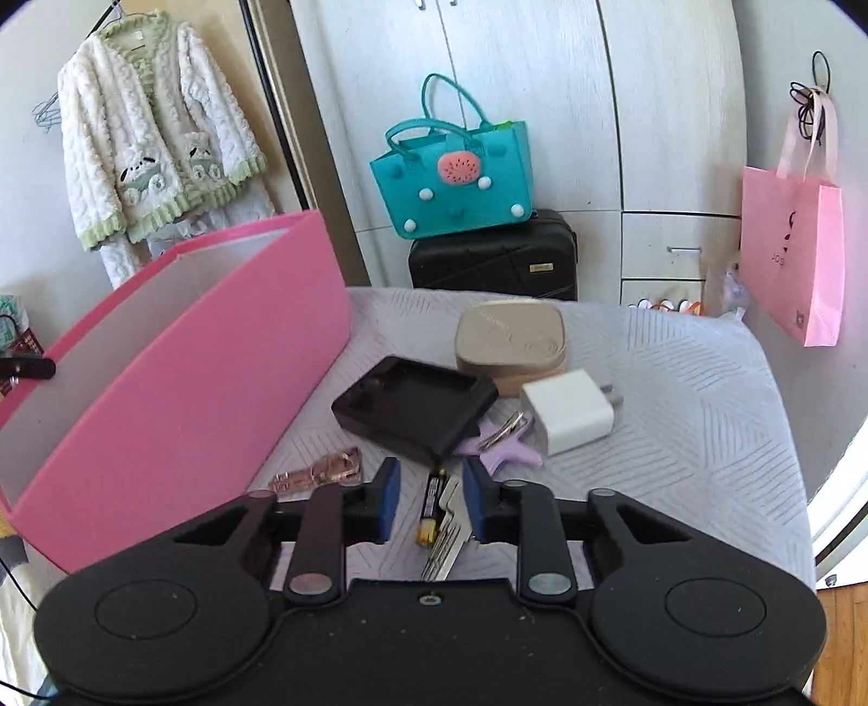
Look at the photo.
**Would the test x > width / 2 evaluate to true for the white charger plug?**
yes

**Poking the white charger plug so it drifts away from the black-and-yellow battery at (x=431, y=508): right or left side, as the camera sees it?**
left

